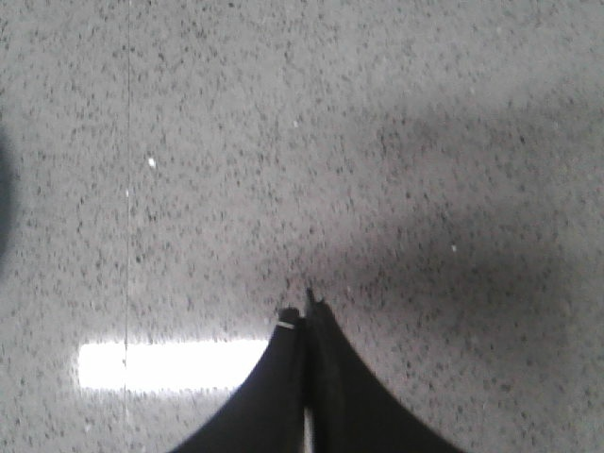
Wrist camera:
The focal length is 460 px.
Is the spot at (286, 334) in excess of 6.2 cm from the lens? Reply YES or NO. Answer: YES.
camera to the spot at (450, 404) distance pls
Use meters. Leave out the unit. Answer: 0.237
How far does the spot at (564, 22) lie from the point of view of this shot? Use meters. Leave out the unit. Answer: 0.254
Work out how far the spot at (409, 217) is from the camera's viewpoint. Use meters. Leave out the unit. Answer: 0.248
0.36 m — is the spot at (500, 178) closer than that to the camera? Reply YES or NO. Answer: YES.
